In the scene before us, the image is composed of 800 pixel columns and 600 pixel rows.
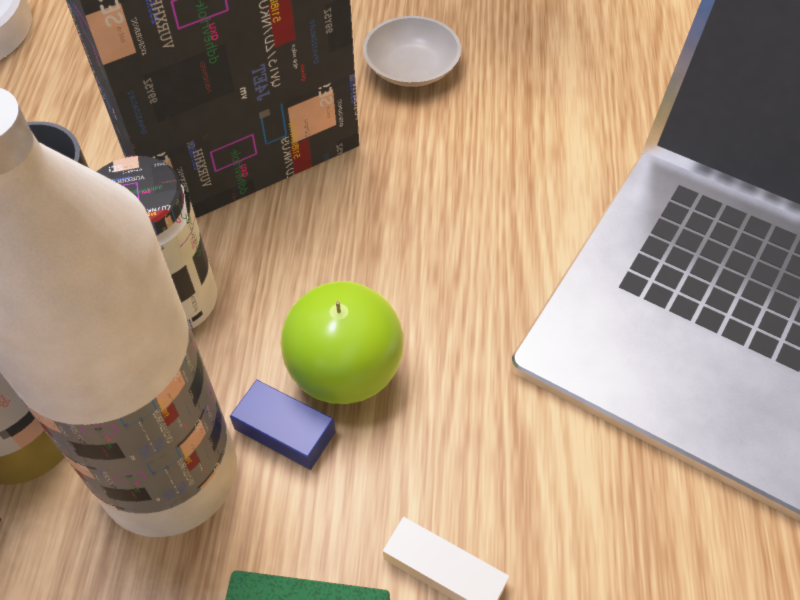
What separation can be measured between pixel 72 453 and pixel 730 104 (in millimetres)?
504

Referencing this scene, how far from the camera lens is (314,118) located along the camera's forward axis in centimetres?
68.0

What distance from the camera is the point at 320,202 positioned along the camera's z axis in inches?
27.57

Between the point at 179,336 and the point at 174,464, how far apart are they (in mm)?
90

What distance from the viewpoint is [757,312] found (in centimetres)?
62.6

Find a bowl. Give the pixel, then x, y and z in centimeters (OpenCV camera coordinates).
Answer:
(412, 50), at (1.1, -21.8, 79.0)

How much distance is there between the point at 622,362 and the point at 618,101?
0.857 ft

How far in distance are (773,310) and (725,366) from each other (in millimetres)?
61

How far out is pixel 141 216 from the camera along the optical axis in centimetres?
38.8

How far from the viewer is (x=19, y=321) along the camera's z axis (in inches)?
14.03

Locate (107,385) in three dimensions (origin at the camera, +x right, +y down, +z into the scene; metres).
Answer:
(-0.130, 0.038, 0.402)

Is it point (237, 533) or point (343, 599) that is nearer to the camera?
point (343, 599)

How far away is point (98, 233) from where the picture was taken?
0.359 metres

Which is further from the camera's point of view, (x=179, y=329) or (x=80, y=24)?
(x=80, y=24)

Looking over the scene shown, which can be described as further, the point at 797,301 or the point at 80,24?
the point at 797,301

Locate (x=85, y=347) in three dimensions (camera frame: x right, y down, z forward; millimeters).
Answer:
(-130, 20, 375)

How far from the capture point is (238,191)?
694mm

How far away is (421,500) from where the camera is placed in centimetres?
56.5
